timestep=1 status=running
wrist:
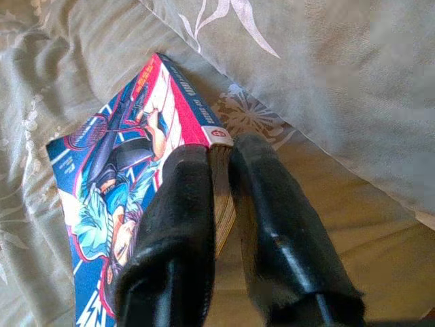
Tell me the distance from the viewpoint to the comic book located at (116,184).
It's about 20.3 cm away.
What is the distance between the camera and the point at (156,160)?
I'd say 17.3 cm.
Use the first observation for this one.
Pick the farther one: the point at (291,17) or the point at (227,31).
The point at (227,31), it's more distant.
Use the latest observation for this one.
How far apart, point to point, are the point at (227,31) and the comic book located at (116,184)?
roughly 13.2 cm
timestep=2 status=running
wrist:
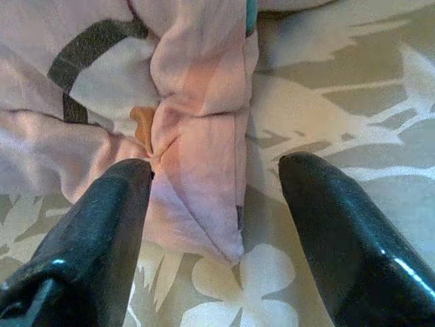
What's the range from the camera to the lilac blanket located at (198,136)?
Depth: 10.5 cm.
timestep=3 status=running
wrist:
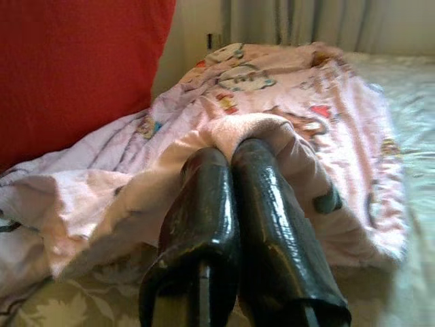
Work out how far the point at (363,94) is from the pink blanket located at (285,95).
roughly 24.2 cm
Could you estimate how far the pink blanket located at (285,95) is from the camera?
About 88.7 cm.
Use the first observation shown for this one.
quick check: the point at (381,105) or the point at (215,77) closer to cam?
Closer: the point at (381,105)
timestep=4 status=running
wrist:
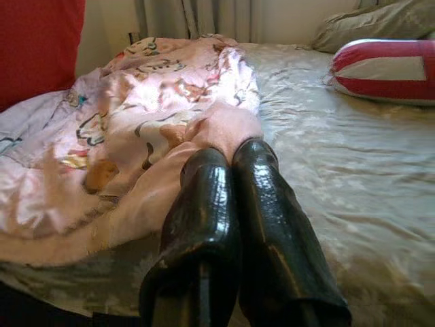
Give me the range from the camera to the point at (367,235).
51.4 cm, roughly.
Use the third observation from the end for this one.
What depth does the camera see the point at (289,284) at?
The camera is 10.1 cm from the point at (289,284).
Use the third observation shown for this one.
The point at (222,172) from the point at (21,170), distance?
Approximately 57.6 cm.
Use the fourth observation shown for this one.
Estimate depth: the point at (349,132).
Estimated at 82.3 cm.
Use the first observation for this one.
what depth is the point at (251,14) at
I'd estimate 15.4 cm.
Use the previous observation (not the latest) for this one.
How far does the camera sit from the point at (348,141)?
The point at (348,141) sits about 68.4 cm away.
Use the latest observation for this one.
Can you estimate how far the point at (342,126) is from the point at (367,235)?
About 43.5 cm.
